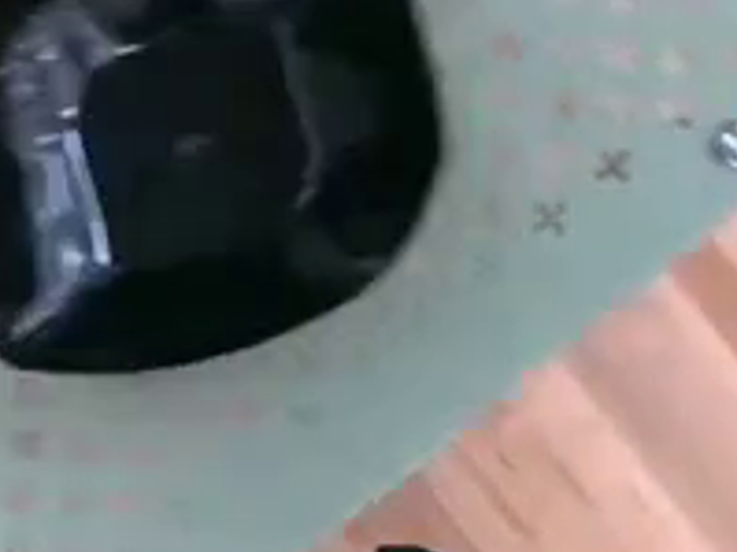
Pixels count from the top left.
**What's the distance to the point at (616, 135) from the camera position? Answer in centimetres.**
About 26.1 cm

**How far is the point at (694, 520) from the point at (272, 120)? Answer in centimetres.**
About 24.4 cm

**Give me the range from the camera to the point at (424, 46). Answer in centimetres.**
About 23.5 cm

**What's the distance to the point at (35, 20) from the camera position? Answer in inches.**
About 8.7 in

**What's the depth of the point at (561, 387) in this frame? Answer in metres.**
About 0.411 m

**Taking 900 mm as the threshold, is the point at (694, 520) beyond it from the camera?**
No

